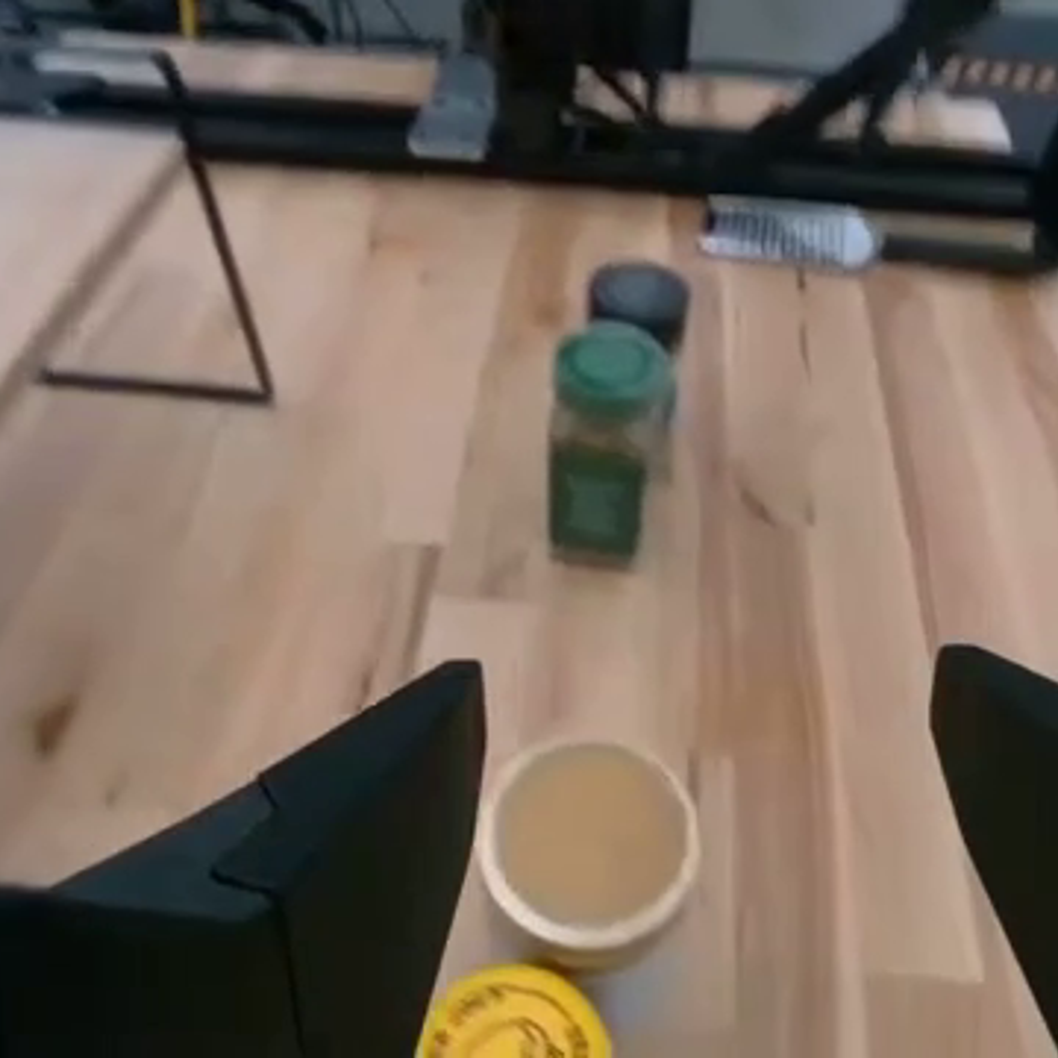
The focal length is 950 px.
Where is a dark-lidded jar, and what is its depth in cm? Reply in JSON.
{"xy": [615, 362], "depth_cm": 37.4}
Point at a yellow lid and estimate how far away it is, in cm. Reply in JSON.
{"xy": [509, 1012], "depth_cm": 22.9}
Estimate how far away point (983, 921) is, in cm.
34.7
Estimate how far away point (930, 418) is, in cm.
52.4
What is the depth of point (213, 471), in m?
0.468
